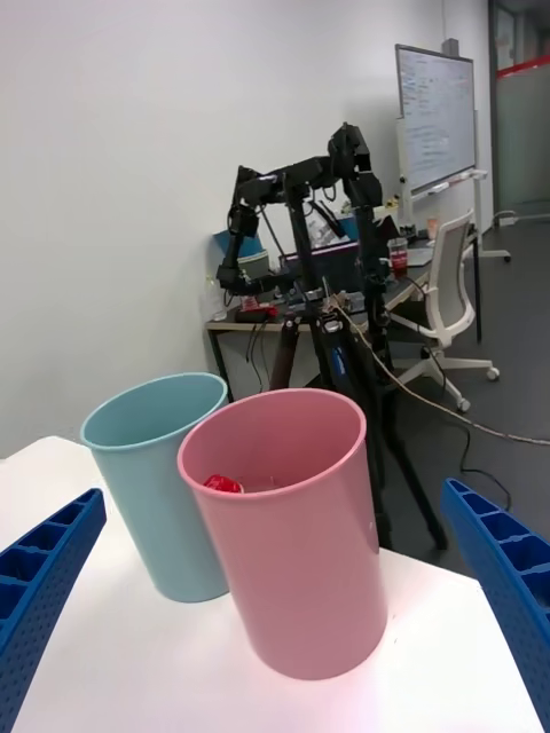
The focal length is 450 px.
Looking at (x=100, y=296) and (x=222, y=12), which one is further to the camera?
(x=222, y=12)

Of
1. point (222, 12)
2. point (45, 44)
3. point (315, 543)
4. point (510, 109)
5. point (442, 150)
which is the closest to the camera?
point (315, 543)

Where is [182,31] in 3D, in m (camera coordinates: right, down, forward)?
(-0.370, -1.436, 1.883)

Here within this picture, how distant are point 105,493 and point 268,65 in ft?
7.784

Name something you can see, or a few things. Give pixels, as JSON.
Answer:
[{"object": "red cap", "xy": [225, 483]}]

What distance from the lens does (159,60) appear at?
1.808 meters

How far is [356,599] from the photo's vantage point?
383 mm

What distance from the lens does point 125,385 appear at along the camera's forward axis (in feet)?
5.912

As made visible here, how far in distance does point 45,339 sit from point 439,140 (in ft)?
10.901

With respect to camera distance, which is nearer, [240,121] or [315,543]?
[315,543]

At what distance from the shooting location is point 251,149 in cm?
224.7

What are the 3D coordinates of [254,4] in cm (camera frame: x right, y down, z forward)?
(-7.5, -181.6, 220.2)

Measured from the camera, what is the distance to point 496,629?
416mm

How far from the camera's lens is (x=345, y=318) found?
3.018 ft

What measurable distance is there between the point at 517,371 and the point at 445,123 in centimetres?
226.8

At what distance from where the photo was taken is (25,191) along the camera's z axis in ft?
4.799

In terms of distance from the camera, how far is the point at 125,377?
1.799m

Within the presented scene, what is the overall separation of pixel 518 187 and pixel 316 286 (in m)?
6.221
